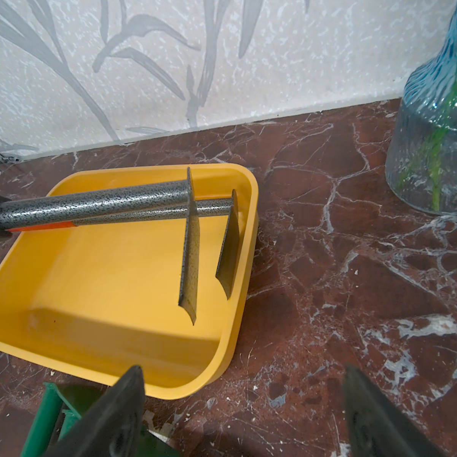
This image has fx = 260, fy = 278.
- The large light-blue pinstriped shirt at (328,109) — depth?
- The camera can't see the large light-blue pinstriped shirt from here.
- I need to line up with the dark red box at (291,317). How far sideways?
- No dark red box in view, so I can't say.
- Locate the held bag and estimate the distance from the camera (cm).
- I can't find the held bag in this picture.
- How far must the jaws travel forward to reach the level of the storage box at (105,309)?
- 21.0 cm.
